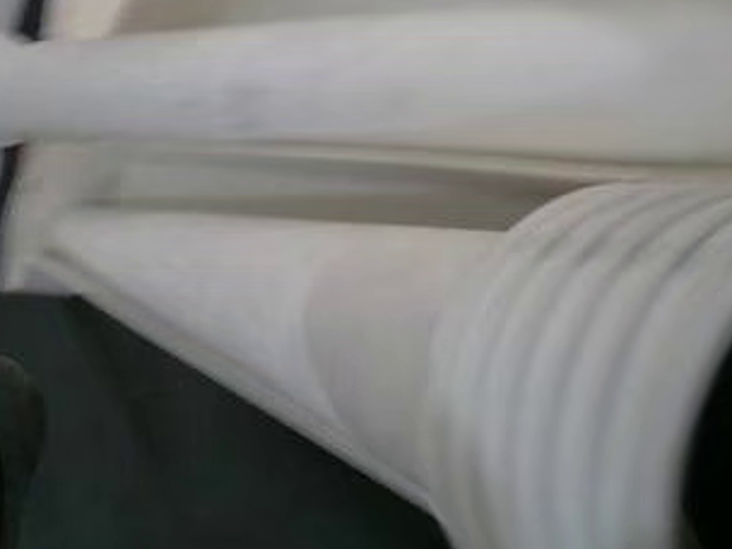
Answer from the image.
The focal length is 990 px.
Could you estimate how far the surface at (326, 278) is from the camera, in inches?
Maybe 5 inches.
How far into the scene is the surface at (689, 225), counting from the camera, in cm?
8 centimetres, roughly.
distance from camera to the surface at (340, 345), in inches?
Roughly 5 inches.
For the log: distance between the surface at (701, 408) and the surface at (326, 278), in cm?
Looks like 6 centimetres.
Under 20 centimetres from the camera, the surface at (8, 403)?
yes
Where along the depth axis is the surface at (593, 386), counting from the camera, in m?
Somewhere near 0.08 metres.
